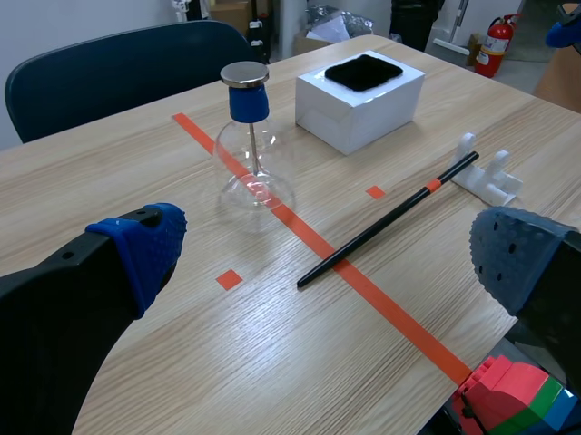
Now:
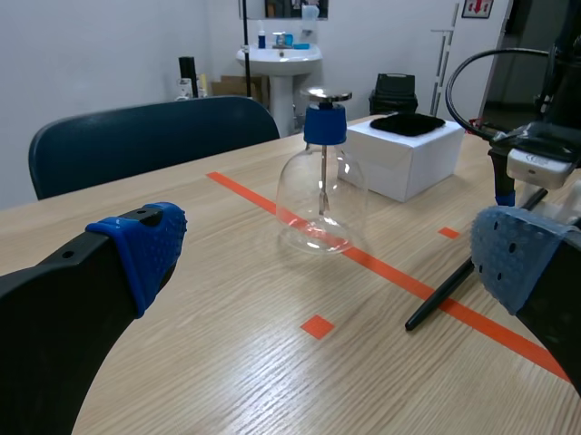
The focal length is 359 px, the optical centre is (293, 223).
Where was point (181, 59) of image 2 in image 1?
out of view
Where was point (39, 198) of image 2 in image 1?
[23, 140]
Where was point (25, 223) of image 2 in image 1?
[10, 170]
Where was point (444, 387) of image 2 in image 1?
[307, 334]
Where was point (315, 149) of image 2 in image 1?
[241, 126]
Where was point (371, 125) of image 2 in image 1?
[326, 74]
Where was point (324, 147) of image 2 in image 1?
[249, 124]
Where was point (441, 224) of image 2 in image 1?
[373, 182]
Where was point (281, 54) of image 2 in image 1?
out of view
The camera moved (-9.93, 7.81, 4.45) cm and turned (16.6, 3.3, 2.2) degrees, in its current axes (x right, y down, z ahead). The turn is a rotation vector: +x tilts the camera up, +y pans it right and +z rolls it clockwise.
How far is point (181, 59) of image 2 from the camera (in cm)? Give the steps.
Same point in image 1: out of view, so can't triangulate
Estimated depth: about 171.0 cm
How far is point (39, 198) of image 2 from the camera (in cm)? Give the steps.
Same point in image 1: (23, 140)
Lens distortion: small
Corrected for the turn = (23, 140) rotated by (-16.6, -3.3, -2.2) degrees = (-6, 255)
Shift in y = 255 - 198 = 57 px
Pixels from centre = 255 - 223 = 32 px
Depth = (focal length * move down - pixels from centre * move ahead) / shift = (359 * 7.81 - 32 * 4.45) / 57 = (2803.79 - 142.4) / 57 = 2661.39 / 57 = 46.7 cm
